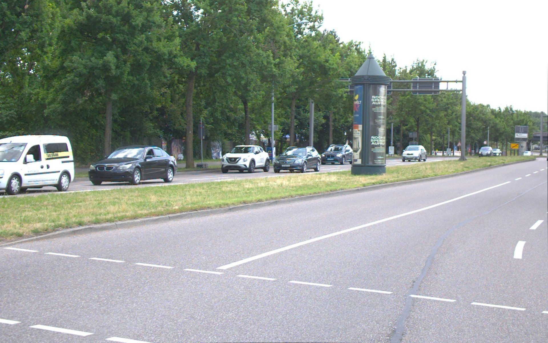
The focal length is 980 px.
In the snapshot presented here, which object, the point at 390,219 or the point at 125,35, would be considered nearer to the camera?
the point at 390,219

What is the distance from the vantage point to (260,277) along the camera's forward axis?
11143 millimetres

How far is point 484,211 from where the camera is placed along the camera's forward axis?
24450 millimetres

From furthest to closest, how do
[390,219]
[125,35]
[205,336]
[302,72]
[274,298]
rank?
[302,72]
[125,35]
[390,219]
[274,298]
[205,336]

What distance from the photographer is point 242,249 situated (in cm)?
1385

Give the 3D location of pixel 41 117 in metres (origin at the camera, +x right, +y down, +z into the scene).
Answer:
(-12.36, -2.69, 52.43)

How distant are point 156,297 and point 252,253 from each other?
13.5 feet

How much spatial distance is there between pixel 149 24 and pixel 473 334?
38.9m

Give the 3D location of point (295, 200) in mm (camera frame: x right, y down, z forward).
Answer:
(588, 796, 24290)

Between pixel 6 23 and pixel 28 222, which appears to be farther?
pixel 6 23

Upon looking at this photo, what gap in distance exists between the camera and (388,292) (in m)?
10.4

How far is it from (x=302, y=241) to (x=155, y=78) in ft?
109

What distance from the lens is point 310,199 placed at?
2505 cm

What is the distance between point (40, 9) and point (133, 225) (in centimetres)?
2283

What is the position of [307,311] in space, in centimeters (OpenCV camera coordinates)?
(33, 131, 903)

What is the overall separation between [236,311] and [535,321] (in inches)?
110

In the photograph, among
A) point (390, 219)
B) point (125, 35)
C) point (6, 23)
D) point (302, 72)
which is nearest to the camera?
point (390, 219)

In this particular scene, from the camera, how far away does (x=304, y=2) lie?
7340 cm

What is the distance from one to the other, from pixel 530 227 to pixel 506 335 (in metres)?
12.0

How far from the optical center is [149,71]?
47.5 meters

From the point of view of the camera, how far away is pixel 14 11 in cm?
3568

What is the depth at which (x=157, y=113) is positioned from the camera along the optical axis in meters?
63.1
